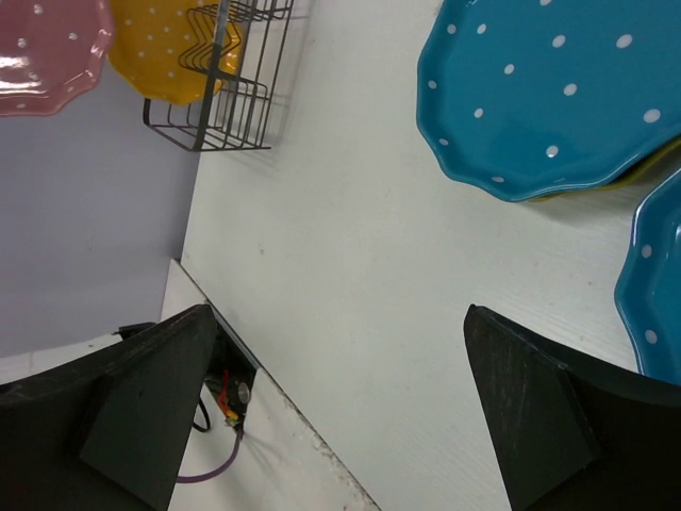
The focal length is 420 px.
> What is the depth value of pixel (501, 334) (cm)? Roughly is fine. Answer in JSON.
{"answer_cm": 11}
> What is the depth value of the teal plates @ (543, 96) (cm)? Roughly is fine. Answer in JSON.
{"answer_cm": 26}
> What is the depth value of pixel (166, 492) (cm)? Roughly is fine. Answer in JSON.
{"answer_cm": 11}
> What is the depth value of pixel (528, 143) (cm)? Roughly is fine. Answer in JSON.
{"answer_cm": 26}
